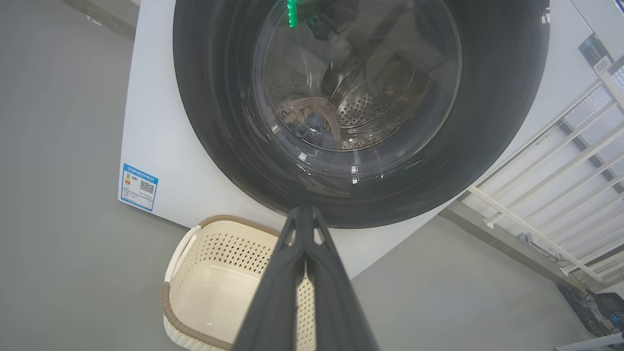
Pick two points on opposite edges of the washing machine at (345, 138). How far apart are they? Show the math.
Physical size: about 68.0 cm
Endpoints: (123, 138), (529, 138)
Apparent size = 529 - 123 = 406 px
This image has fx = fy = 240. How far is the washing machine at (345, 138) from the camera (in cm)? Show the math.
Depth = focal length * physical size / apparent size = 240 * 68.0 / 406 = 40.2 cm
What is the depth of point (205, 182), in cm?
45.0
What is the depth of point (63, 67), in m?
0.689
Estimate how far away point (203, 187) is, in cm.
45.8
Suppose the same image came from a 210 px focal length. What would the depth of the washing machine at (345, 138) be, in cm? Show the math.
Depth = focal length * physical size / apparent size = 210 * 68.0 / 406 = 35.2 cm
